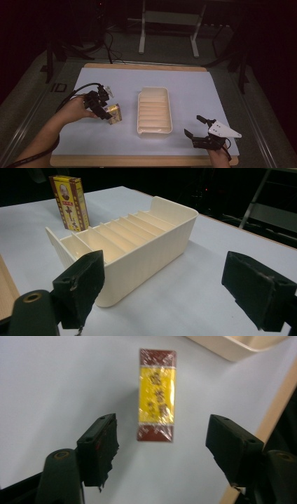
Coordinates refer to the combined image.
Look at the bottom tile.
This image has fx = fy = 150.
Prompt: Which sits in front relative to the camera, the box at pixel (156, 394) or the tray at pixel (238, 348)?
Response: It's the box.

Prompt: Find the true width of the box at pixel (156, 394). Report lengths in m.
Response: 0.022 m or so.

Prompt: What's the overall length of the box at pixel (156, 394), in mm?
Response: around 58 mm

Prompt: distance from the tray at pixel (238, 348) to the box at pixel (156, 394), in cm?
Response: ~14.1 cm

